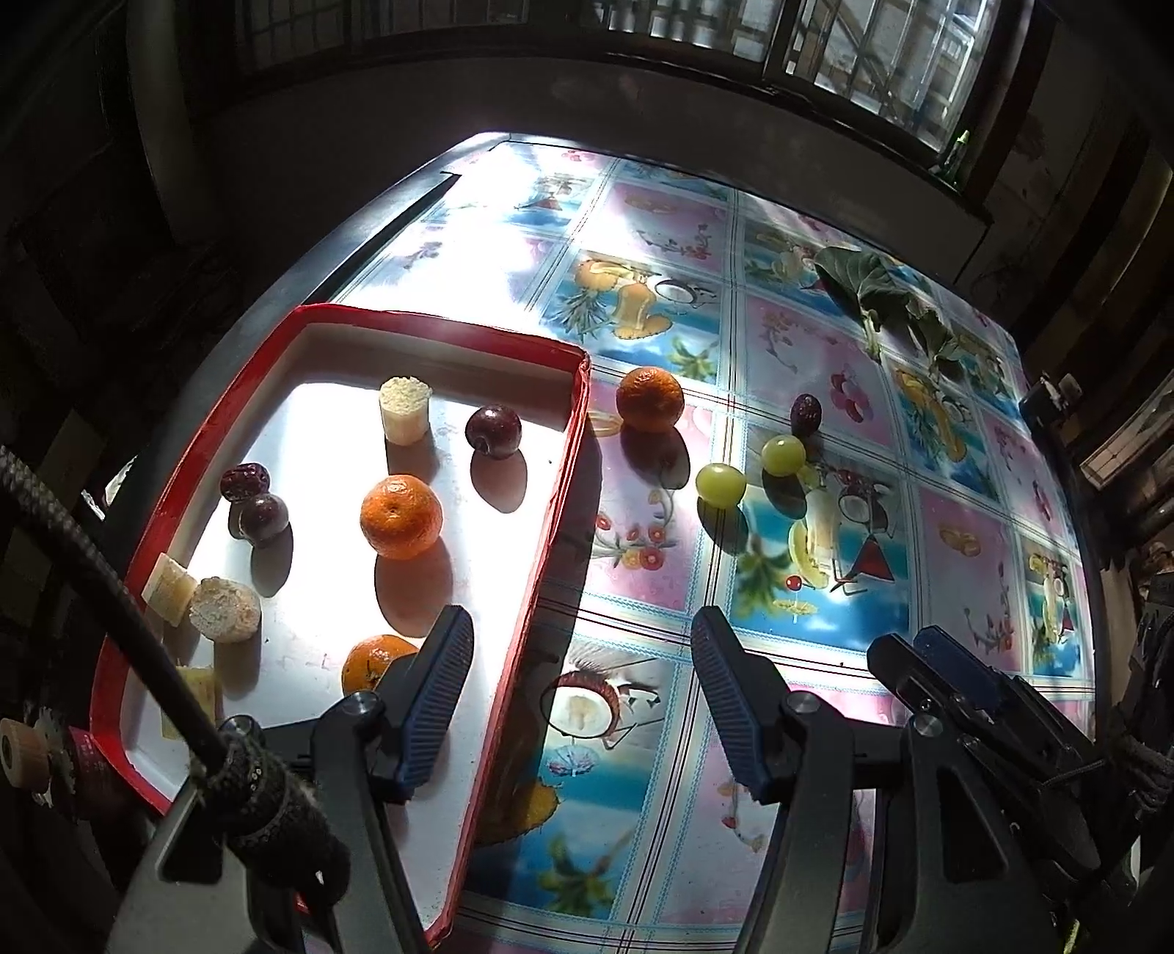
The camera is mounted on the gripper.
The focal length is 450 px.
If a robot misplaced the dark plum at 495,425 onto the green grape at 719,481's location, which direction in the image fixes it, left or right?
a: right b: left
b
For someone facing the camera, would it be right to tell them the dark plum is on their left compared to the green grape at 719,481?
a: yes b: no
b
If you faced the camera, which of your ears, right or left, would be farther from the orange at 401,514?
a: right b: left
b
